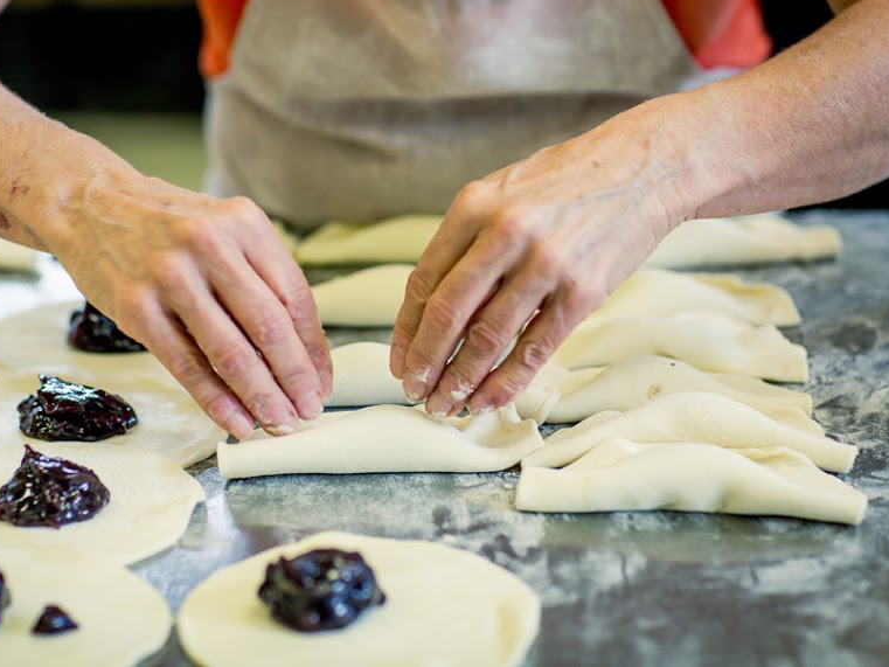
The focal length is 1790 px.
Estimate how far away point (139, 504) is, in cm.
77.2
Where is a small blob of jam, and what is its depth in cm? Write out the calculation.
Pixel: (320, 589)
Endpoints: (258, 596), (377, 584)
Span in the image = √((377 - 258)² + (596 - 584)²) = 120 px
Real span ≈ 4.5 cm
Distance = focal length × real span / span in the image = 1790 × 4.5 / 120 = 67.1 cm
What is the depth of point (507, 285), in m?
0.75
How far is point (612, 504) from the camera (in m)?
0.76
